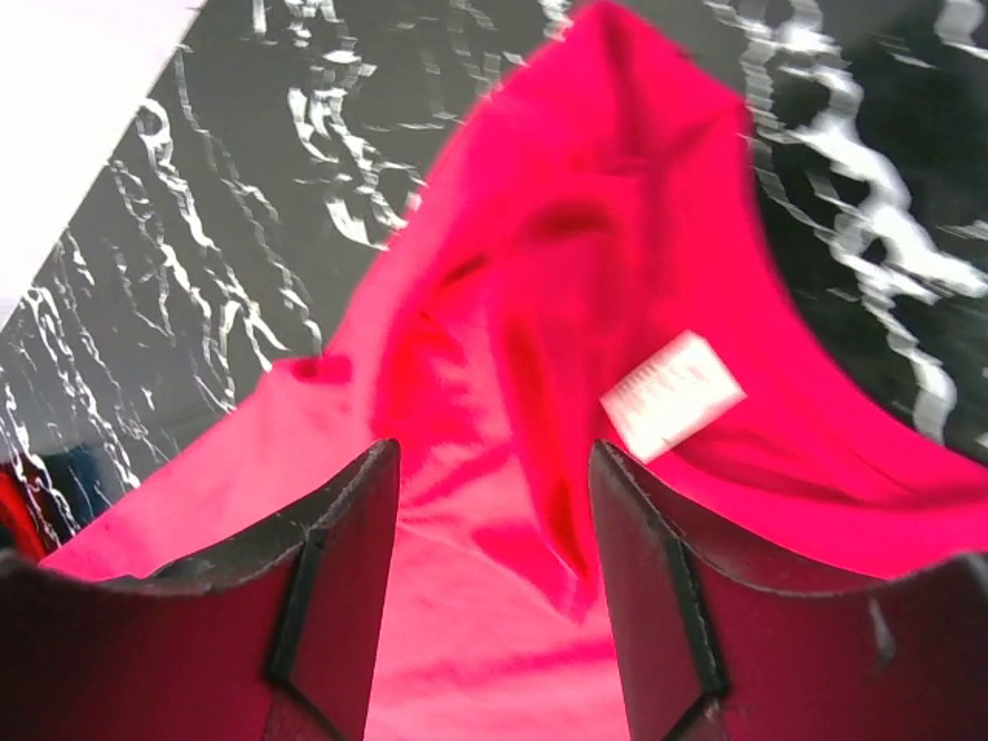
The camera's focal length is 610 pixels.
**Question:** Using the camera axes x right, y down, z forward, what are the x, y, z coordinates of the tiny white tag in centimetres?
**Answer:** (6.3, 0.4, 20.8)

